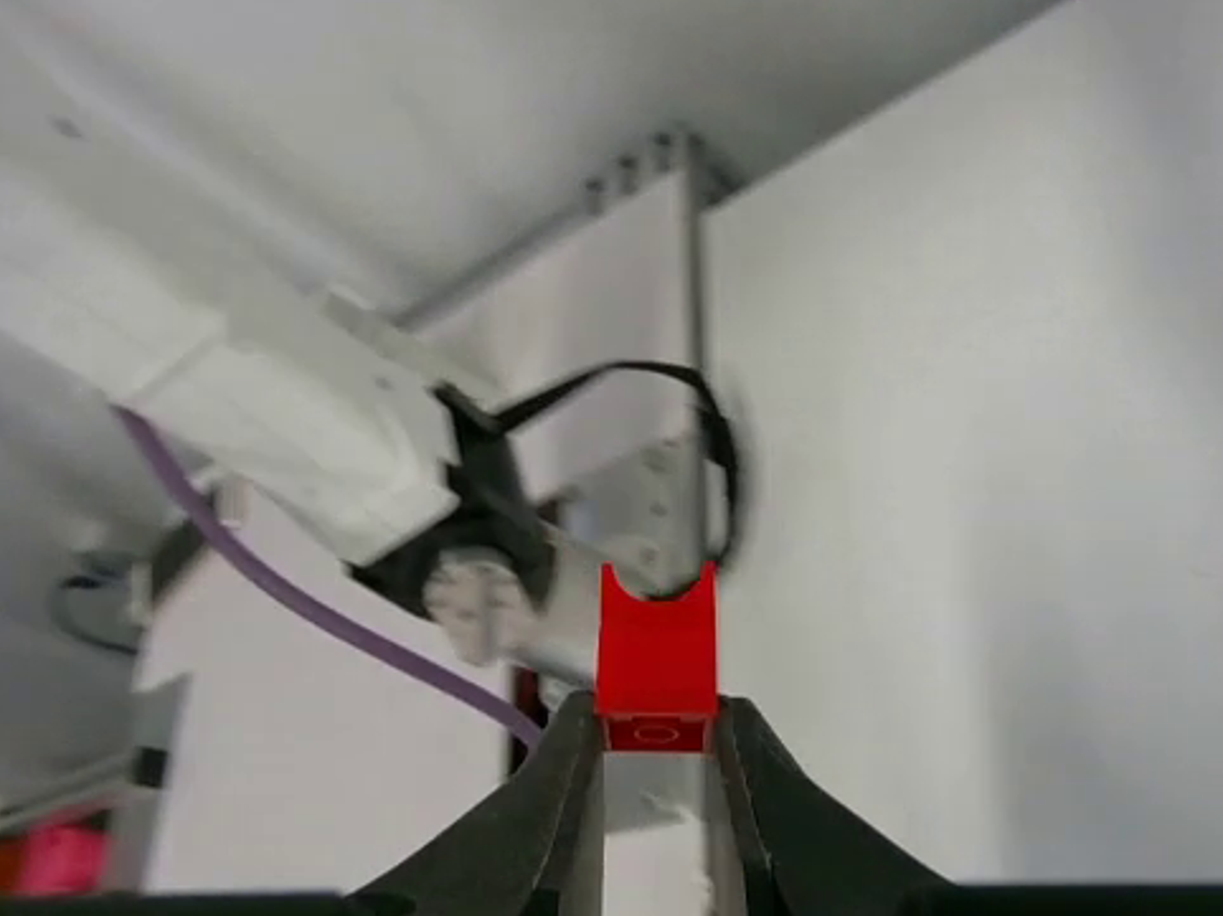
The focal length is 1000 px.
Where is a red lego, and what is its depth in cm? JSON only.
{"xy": [655, 699], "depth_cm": 12.7}
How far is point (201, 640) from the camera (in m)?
0.807
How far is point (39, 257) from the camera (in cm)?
26.6
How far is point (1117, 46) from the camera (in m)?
0.446
